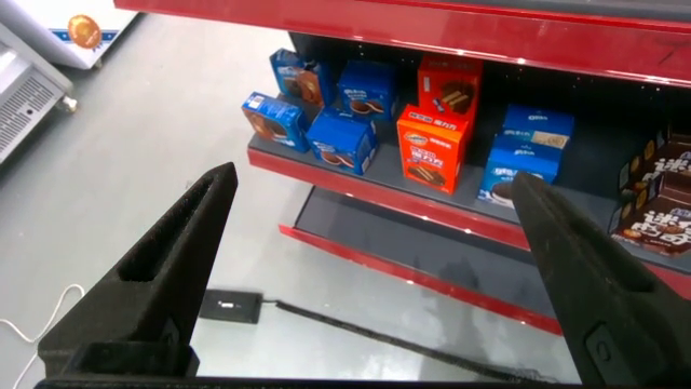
which is nearer, point 567,25 or point 332,306
Answer in a sentence.
Point 567,25 sits closer.
Less than 1 metre between the lens and point 660,96? (yes/no)
Yes
the depth at point 486,76? Answer in a sentence.
Point 486,76 sits about 0.727 metres away.
How far does point 119,21 lie from the point of view of this shot? Tell me briefly.
Estimated at 2.032 metres.
Is it the case that point 455,358 lies farther from the camera than point 91,170? (yes/no)
No
need distance point 486,76 to point 332,306
Tell me briefly.
Roughly 0.790 metres.
